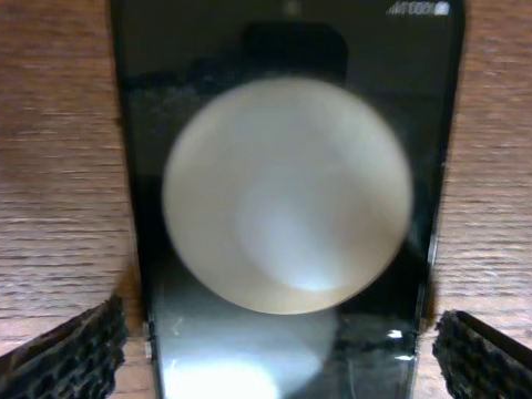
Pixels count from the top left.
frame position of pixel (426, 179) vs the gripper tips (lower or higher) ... higher
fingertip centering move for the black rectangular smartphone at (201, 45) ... 2 cm left; 7 cm up
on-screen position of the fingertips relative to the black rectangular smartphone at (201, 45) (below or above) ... below
